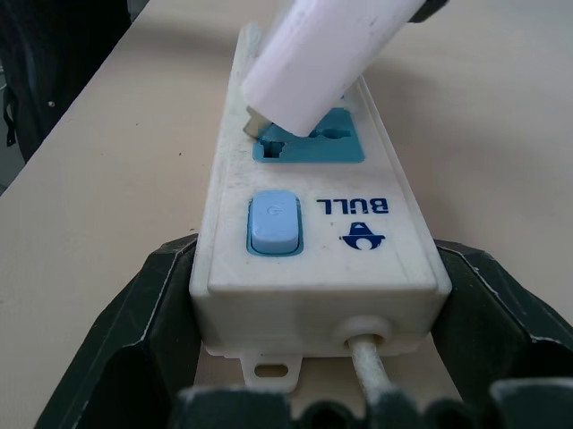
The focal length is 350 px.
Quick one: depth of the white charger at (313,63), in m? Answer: around 0.075 m
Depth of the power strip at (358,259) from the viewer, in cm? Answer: around 7.6 cm
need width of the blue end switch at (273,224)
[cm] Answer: around 1.2 cm
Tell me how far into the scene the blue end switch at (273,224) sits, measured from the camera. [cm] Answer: around 7.8 cm
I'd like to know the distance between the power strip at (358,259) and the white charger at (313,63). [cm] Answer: around 4.3 cm
